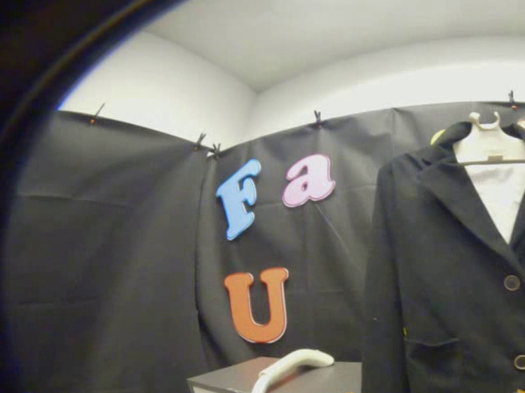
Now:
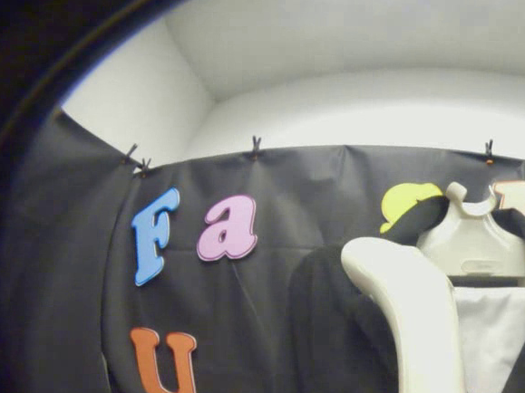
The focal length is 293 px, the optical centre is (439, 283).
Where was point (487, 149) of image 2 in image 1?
[510, 98]
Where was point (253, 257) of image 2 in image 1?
[333, 197]
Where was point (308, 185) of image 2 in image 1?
[369, 139]
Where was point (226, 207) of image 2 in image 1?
[303, 165]
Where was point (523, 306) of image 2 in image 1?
[524, 173]
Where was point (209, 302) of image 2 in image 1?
[299, 239]
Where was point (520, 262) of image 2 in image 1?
[522, 151]
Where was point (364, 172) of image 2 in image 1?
[413, 125]
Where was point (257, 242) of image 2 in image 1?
[335, 185]
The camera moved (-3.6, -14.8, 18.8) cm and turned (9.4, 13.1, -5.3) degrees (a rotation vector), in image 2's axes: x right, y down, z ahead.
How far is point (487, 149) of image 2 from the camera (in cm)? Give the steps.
Same point in image 1: (510, 98)
Lens distortion: too large to triangulate
Depth ≈ 88.6 cm
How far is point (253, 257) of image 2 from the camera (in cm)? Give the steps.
Same point in image 1: (333, 197)
Lens distortion: too large to triangulate
Depth ≈ 65.9 cm
